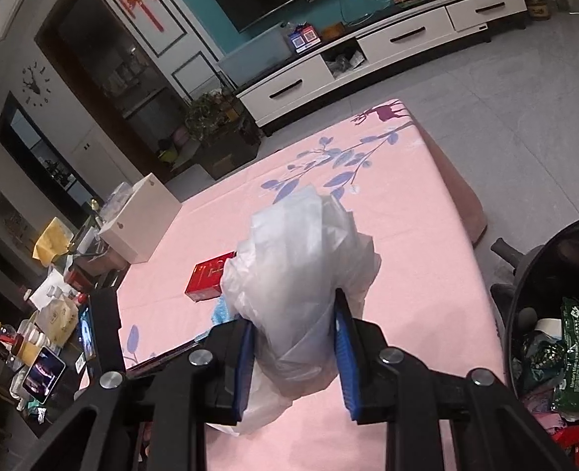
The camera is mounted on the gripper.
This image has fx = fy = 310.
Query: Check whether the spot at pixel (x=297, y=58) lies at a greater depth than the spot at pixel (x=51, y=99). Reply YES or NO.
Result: NO
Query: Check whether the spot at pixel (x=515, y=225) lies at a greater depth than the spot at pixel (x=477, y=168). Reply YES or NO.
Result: NO
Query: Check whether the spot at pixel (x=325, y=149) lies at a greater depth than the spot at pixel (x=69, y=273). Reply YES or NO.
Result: NO
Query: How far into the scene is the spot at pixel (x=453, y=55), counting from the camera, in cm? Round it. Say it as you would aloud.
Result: one hundred forty-five centimetres
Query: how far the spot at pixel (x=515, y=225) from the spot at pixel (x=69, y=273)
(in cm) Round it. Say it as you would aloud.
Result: one hundred twenty-six centimetres
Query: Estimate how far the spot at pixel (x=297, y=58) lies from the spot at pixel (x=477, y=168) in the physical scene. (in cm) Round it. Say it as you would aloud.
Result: one hundred thirty-three centimetres
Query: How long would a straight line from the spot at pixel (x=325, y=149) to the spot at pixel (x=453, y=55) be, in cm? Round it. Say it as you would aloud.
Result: one hundred sixty-one centimetres
